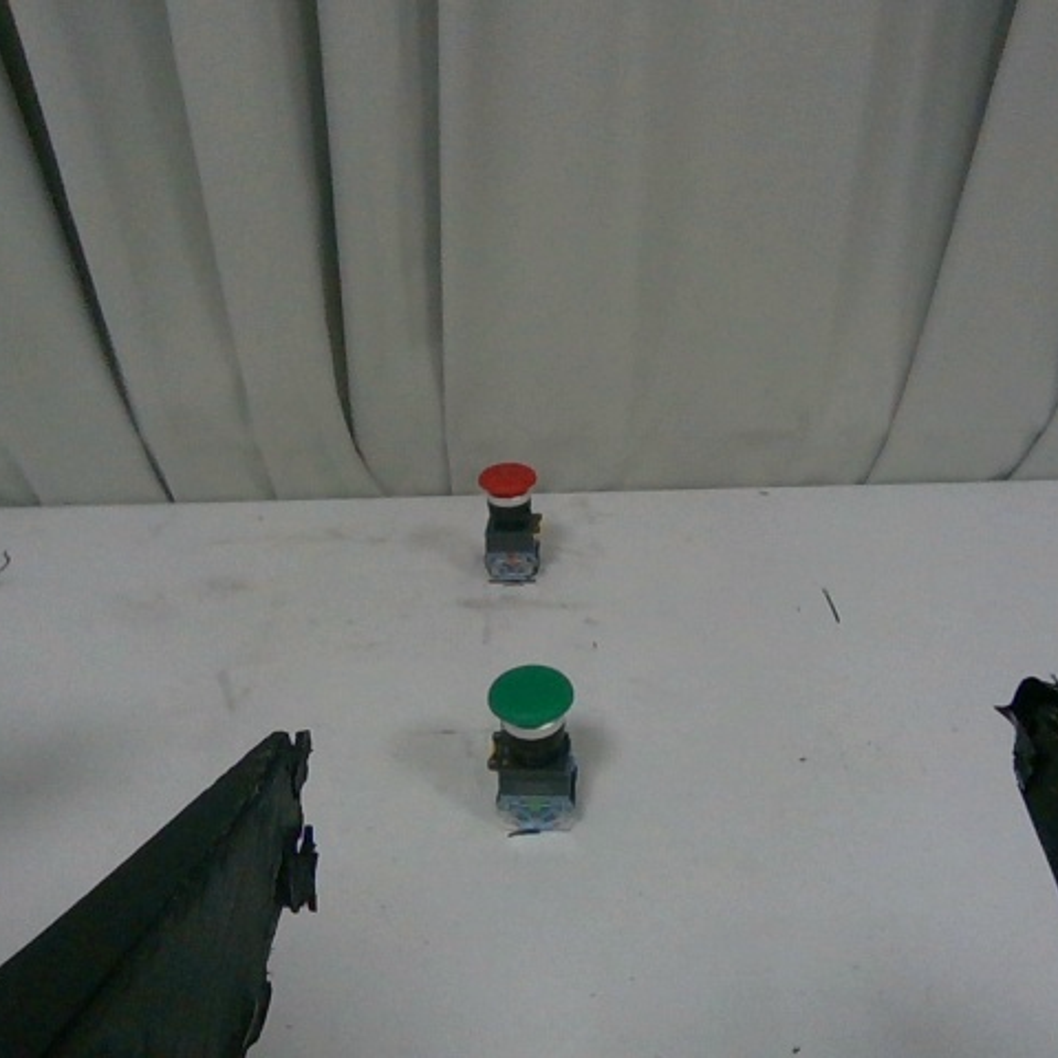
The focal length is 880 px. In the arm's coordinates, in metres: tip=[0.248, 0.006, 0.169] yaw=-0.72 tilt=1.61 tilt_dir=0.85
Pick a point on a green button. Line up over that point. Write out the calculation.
Green button: at (532, 695)
Spot straight below the gripper: below the picture
Gap right in the picture: about -0.024 m
Gap up in the picture: about 0.230 m
Picture right, in the arm's axes = (cos(yaw), sin(yaw)) = (cos(-0.72), sin(-0.72)) = (0.752, -0.659)
Picture up, in the arm's axes = (-sin(yaw), cos(yaw)) = (0.659, 0.752)
Move = gap right * picture right + gap up * picture up = -0.024 * (0.752, -0.659) + 0.230 * (0.659, 0.752) = (0.134, 0.189) m
Target = tip + move = (0.248, 0.006) + (0.134, 0.189) = (0.382, 0.195) m
Distance to move = sqrt(0.134^2 + 0.189^2) = 0.232 m
Already lined up (within 0.02 m)? 0.232 >= 0.02, so no
